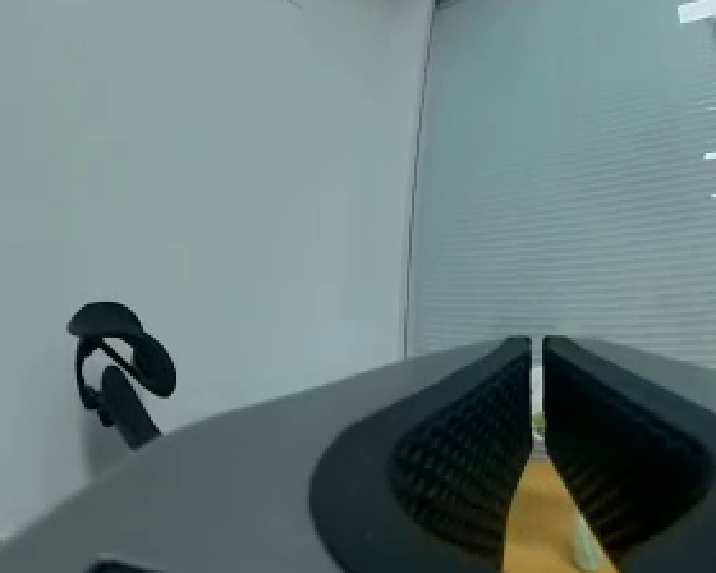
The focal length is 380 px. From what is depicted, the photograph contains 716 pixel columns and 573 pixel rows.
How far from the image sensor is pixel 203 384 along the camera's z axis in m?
1.258

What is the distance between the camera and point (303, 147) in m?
1.394

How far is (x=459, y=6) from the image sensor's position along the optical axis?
1294 mm

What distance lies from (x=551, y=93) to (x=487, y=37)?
1.353 feet

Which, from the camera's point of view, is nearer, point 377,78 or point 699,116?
point 699,116

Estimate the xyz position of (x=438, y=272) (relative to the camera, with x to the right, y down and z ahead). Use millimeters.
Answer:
(256, -41, 1289)

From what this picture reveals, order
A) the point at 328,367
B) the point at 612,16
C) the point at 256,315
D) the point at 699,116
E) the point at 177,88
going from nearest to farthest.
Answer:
the point at 699,116 < the point at 612,16 < the point at 177,88 < the point at 256,315 < the point at 328,367

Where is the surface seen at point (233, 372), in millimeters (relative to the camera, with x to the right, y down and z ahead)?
(-380, 265, 1312)

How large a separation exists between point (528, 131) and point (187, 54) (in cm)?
109.1

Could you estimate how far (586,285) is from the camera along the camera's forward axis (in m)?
0.897

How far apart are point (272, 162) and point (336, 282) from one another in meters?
0.476

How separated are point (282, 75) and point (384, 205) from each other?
602mm

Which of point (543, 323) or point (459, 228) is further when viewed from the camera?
point (459, 228)

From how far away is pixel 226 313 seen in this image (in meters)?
1.289

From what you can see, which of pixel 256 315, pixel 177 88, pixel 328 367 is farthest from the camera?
pixel 328 367

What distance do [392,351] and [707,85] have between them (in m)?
1.288

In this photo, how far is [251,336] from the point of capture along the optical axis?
4.406ft

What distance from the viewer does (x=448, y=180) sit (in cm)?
127.6

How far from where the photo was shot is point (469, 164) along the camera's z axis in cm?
120.9

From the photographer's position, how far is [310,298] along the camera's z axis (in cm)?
145.5

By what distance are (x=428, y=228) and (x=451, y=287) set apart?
0.746 feet

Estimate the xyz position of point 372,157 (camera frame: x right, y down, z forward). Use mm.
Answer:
(37, -517, 1576)

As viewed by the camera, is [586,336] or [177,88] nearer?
[586,336]
